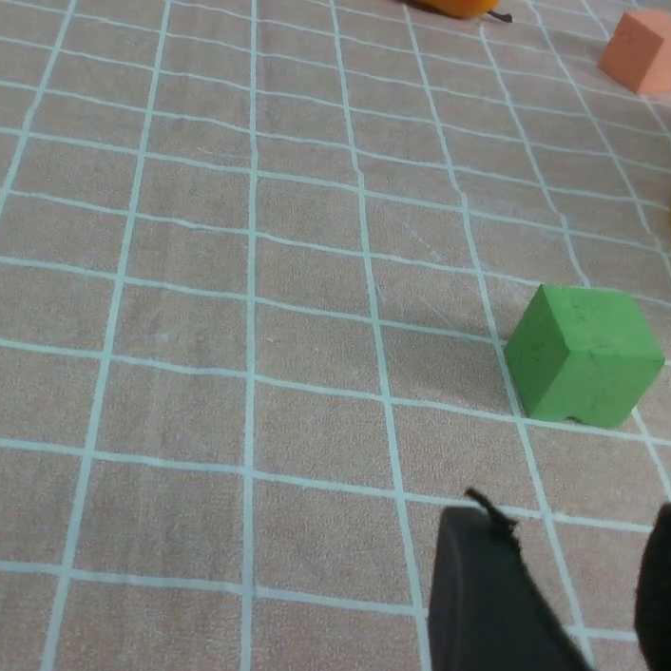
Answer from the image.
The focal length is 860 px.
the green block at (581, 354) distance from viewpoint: 28cm
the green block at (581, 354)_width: 6cm
